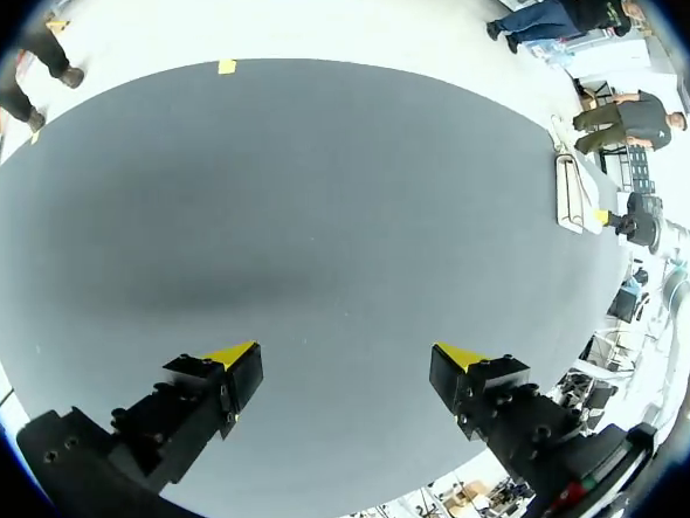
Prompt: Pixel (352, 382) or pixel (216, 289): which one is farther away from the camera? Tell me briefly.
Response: It would be pixel (352, 382).

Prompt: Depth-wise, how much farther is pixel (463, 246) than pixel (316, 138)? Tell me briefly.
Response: Something like 6.4 cm.

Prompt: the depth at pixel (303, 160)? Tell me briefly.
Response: Approximately 19.3 cm.

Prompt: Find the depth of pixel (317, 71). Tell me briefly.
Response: Its depth is about 18.3 cm.

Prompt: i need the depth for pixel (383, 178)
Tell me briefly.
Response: I'd say 21.7 cm.

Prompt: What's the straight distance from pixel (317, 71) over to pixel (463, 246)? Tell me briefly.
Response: My estimate is 23.9 cm.

